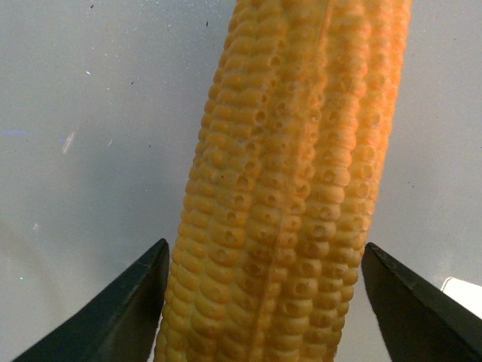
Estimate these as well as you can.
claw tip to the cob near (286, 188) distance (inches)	1.6
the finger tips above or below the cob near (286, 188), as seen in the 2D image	below
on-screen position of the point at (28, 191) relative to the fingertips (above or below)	above
